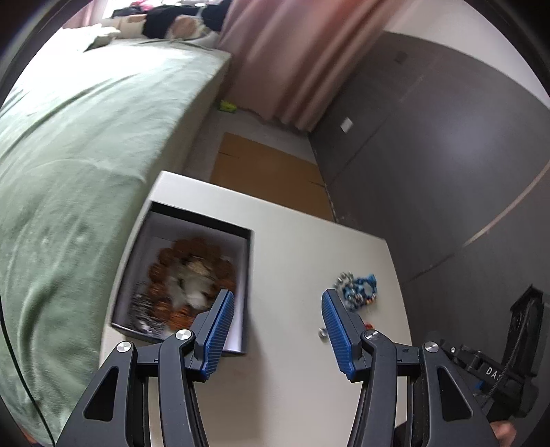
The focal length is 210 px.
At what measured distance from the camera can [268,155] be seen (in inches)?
46.27

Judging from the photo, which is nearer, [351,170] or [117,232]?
[117,232]

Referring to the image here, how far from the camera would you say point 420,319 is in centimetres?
54.7

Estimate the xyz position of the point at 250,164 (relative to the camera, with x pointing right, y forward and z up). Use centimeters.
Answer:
(-13.6, 105.4, 38.6)

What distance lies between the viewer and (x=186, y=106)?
393mm

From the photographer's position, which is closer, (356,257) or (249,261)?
(249,261)

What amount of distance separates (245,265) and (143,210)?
0.17 metres

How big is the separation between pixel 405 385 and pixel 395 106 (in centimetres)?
110.4

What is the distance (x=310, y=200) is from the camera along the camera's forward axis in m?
1.10

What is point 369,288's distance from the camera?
303mm

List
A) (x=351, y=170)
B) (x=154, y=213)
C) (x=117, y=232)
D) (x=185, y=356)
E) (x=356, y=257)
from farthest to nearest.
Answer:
(x=351, y=170) → (x=356, y=257) → (x=117, y=232) → (x=154, y=213) → (x=185, y=356)

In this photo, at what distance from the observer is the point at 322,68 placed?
1040 mm

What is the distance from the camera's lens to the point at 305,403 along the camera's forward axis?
0.17m

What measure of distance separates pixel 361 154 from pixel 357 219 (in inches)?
13.84

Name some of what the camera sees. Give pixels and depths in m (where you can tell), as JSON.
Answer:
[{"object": "white table", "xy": [292, 378], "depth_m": 0.187}, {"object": "green cover", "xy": [69, 155]}, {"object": "brown bead bracelet", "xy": [193, 279]}, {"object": "dark wardrobe wall", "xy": [447, 155], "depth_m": 0.530}]

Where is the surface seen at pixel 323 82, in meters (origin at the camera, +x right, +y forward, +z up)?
(0.322, 1.143, 1.076)

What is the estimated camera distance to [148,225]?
0.16m

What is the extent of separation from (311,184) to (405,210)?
614 mm
